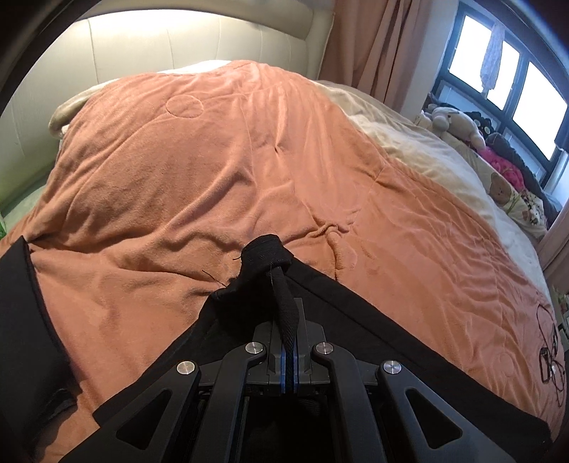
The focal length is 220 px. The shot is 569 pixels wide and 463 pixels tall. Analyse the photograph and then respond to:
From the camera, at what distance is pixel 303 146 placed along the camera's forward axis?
390mm

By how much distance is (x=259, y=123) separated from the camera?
1.069 feet

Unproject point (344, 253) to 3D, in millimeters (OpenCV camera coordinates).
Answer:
(68, 9, 249)

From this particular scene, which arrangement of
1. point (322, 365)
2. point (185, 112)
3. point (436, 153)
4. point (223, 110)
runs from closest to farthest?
point (322, 365), point (185, 112), point (223, 110), point (436, 153)

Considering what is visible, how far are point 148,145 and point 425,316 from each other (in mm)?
376

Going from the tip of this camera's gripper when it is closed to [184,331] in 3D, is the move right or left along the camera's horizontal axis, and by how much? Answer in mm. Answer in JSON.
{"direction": "left", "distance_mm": 95}

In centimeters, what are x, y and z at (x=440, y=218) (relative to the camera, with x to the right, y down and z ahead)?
(35.3, -6.2, 40.6)

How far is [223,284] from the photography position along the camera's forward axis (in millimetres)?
213

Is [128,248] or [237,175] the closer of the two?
[128,248]

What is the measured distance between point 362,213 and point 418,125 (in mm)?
972

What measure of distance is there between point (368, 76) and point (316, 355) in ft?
4.043

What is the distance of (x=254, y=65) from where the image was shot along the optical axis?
41.1 centimetres

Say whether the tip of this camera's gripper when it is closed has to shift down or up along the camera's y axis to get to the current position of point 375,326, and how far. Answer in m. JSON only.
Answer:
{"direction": "down", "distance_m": 0.044}

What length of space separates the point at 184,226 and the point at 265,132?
0.742 feet

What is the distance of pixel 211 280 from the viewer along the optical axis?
210 millimetres

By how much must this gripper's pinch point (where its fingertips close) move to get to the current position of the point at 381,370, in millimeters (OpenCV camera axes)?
(32, 7, -71)

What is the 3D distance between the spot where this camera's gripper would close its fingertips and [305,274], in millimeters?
92

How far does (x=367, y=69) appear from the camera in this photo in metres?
0.778

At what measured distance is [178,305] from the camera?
0.613 ft

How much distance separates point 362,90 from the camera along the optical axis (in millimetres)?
886

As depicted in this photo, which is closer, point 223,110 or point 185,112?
point 185,112

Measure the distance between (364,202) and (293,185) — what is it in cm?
15.8

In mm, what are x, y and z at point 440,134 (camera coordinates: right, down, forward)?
(825, -598, 836)

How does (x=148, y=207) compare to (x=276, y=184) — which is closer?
(x=148, y=207)

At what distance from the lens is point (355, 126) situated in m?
0.537

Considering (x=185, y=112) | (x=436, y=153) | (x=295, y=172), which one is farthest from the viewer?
(x=436, y=153)

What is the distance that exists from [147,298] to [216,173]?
16.0cm
